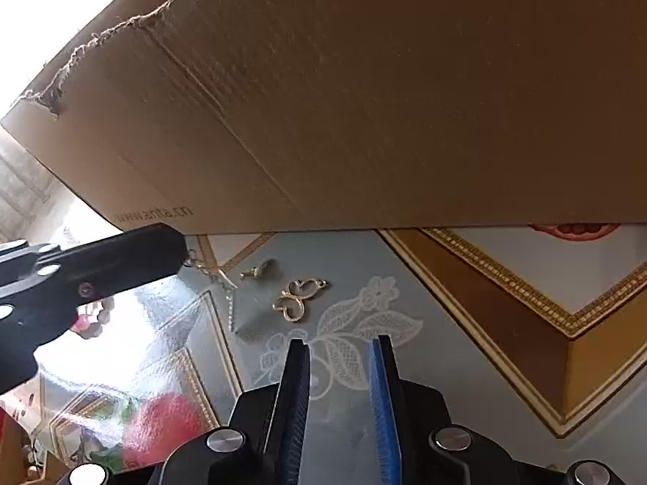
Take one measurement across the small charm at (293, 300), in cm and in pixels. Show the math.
Actual size: about 1.9 cm
Opposite edges: (283, 315), (312, 277)
Apparent size = sqrt((312 - 283)^2 + (315 - 277)^2) = 48 px
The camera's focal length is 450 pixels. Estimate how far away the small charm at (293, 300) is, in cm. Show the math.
Depth = focal length * actual size / apparent size = 450 * 1.9 / 48 = 17.8 cm
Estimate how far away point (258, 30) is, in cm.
10.4
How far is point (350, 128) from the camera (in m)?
0.13
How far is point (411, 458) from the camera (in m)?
0.08
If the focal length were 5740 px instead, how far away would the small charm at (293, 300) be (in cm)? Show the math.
Depth = focal length * actual size / apparent size = 5740 * 1.9 / 48 = 227.2 cm
